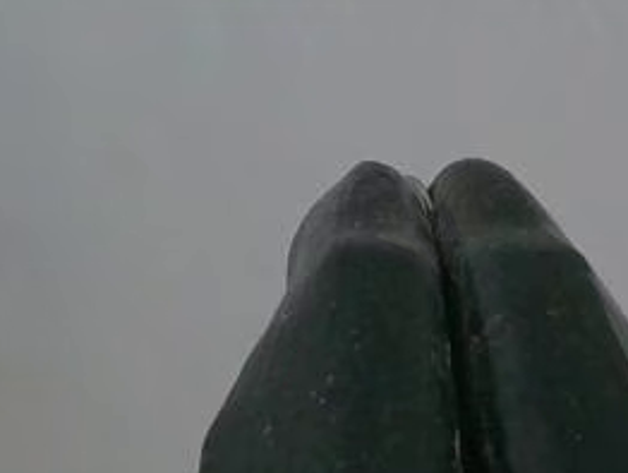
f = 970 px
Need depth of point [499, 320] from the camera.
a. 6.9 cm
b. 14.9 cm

a.

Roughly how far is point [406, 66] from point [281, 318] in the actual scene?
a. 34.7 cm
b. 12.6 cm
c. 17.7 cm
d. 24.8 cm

c.

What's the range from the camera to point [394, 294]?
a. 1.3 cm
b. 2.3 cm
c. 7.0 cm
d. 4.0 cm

c.

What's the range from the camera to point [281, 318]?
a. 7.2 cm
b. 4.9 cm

a.

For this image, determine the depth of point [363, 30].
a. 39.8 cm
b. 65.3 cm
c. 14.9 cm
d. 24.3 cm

d.

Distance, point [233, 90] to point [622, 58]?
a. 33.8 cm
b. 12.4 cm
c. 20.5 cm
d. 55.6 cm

b.

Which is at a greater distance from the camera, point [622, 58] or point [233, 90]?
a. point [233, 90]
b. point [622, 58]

a.

